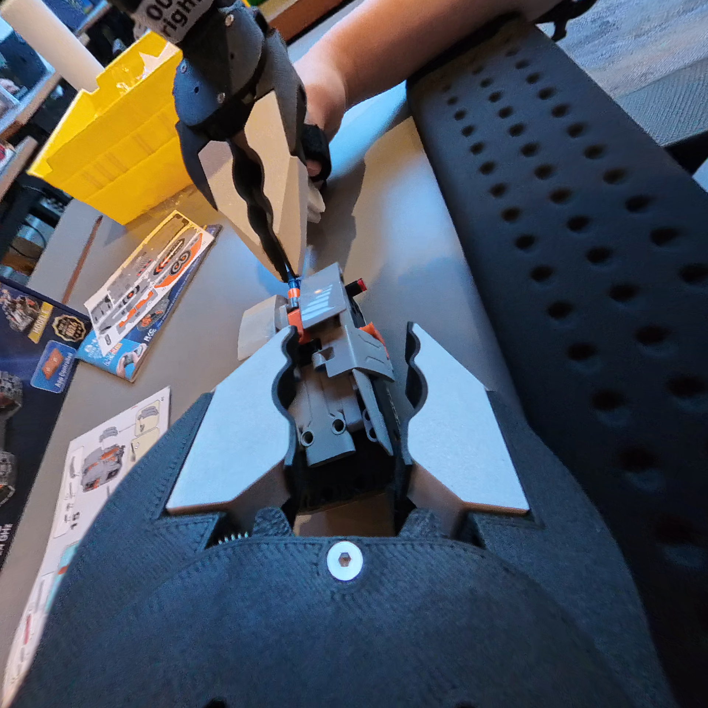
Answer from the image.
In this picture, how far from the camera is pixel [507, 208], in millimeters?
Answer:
166 millimeters.
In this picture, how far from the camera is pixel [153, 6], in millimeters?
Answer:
160 millimeters.
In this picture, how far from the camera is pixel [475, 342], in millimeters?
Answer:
165 millimeters.
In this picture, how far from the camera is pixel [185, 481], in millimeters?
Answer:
67 millimeters.
